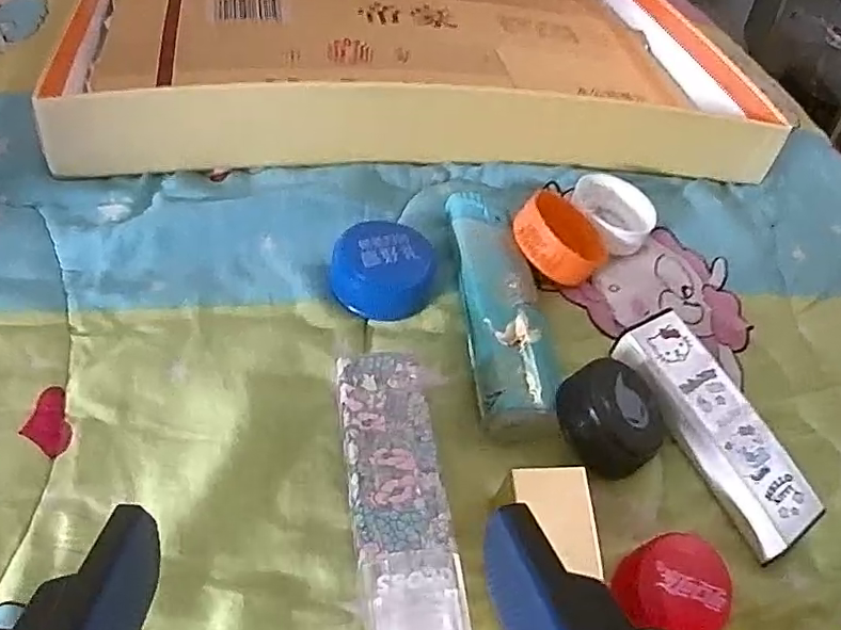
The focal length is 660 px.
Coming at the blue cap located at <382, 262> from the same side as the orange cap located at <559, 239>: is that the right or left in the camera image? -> Right.
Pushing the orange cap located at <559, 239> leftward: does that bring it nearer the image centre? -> Yes.
